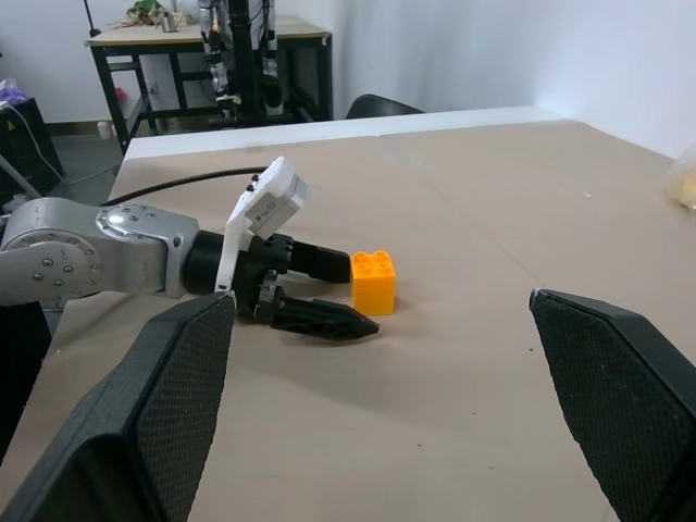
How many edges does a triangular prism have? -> Nine
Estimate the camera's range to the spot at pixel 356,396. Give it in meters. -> 0.260
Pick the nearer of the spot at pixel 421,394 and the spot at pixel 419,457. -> spot at pixel 419,457
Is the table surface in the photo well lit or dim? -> It is well lit, with soft, even light and only faint shadows.
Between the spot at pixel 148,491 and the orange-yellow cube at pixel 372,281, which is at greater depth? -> orange-yellow cube at pixel 372,281
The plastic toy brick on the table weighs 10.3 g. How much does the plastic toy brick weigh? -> 10.3 g
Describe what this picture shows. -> A robot arm with a black gripper and a white camera reaches toward a small toy brick on a brown-covered table, with dark gripper fingers in the foreground and a workbench behind.
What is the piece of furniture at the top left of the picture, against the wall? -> A workbench with dark legs
